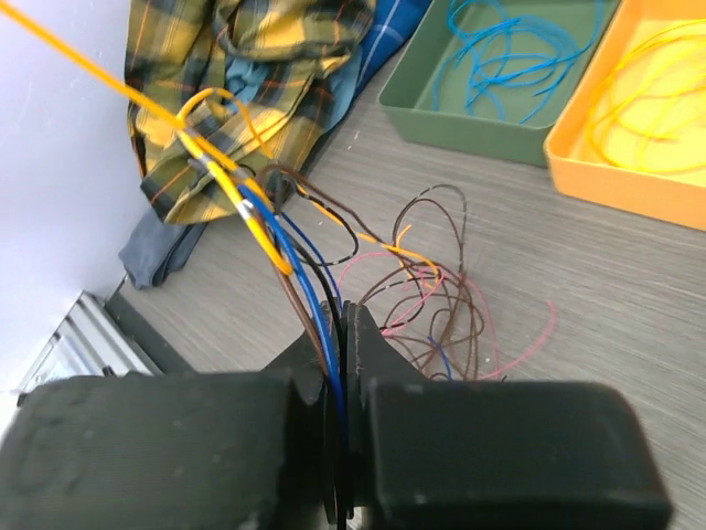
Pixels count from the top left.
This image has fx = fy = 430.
i need the depth for the green tray at (463, 126)
Tell me briefly.
Close to 0.386 m.
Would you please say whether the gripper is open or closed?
The gripper looks closed, with its dark jaws together around some cables.
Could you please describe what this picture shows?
A dark gripper holds several coloured cables above a grey wood-look surface, with a loose tangle of wires, some crumpled plaid cloth, and a green and an orange tray holding blue and yellow cables.
Distance, the spot at pixel (598, 218) to the green tray at (463, 126)? Tell me briefly.
Somewhere around 0.137 m.
Find the depth of the spot at pixel (478, 487). Tell me briefly.
Roughly 0.029 m.
The spot at pixel (44, 463) or the spot at pixel (471, 352), farther from camera? Tell me briefly.
The spot at pixel (471, 352) is the farther one.
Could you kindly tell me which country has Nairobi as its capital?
Nairobi is the capital of Kenya.
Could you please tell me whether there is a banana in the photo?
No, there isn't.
